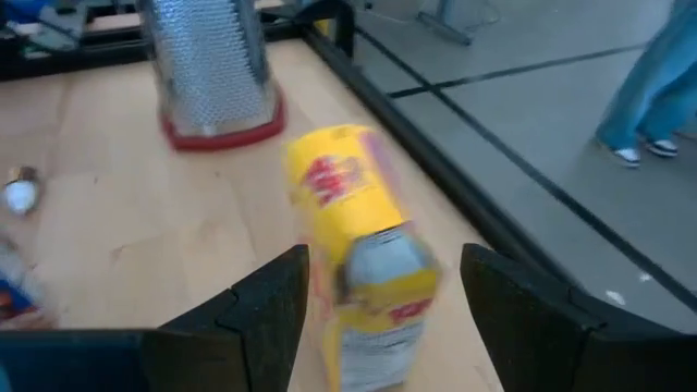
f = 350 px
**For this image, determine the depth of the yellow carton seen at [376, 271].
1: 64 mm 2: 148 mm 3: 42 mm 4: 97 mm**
4

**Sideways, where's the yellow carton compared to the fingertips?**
3 mm left

